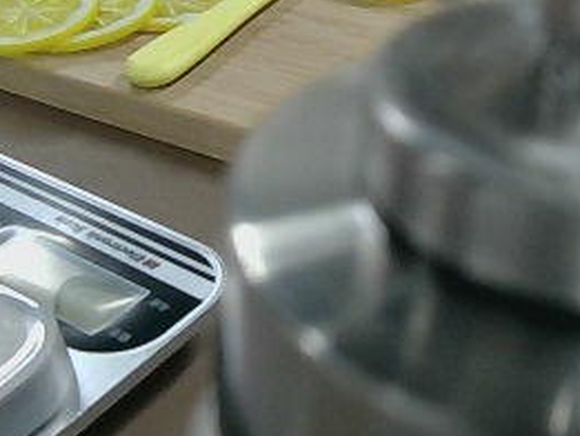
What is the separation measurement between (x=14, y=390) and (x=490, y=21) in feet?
0.43

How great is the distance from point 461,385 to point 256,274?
0.04m

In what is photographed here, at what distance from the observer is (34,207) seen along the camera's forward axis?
1.040 ft

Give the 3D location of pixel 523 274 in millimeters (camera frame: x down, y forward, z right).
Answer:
(9, 167, 38)

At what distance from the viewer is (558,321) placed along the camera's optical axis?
16.8cm

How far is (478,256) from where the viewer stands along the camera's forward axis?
170mm

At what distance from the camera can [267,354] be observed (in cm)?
18.4

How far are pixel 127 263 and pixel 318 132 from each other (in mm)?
86

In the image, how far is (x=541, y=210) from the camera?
0.16 metres

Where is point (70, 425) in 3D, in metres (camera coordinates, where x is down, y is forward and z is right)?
(0.049, 0.249, -0.051)

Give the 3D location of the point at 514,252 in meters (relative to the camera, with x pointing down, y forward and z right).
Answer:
(0.006, 0.166, 0.037)

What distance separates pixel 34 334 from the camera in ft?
0.82

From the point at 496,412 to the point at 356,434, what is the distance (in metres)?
0.02

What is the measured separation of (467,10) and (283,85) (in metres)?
0.17

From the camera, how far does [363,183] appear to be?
0.656ft

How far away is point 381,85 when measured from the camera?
19.1 cm

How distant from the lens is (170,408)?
277mm
